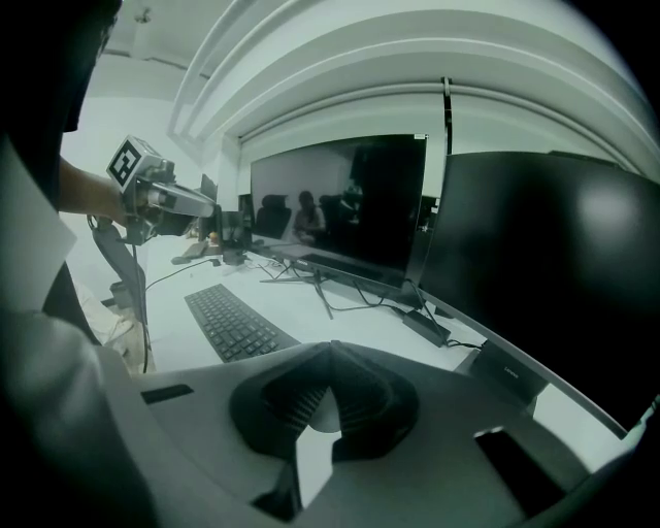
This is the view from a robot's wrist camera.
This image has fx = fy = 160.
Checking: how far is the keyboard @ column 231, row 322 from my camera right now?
About 12.6 inches.

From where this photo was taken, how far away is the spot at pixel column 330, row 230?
About 16.5 inches.

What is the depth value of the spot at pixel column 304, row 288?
About 22.1 inches.

